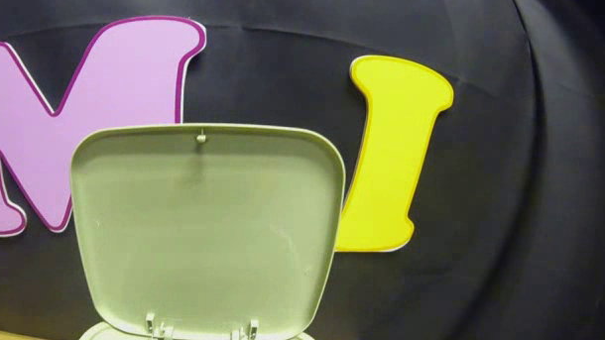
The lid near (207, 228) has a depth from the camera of eight inches.
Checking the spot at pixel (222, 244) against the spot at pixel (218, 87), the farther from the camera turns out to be the spot at pixel (218, 87).
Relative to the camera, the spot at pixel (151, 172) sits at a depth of seven inches.
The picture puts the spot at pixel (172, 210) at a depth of eight inches.
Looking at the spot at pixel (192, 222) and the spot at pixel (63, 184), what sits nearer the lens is the spot at pixel (192, 222).
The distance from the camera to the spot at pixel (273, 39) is thirteen inches.
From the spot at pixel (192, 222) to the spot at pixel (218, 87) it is eight inches.
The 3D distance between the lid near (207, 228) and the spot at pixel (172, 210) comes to one inch.
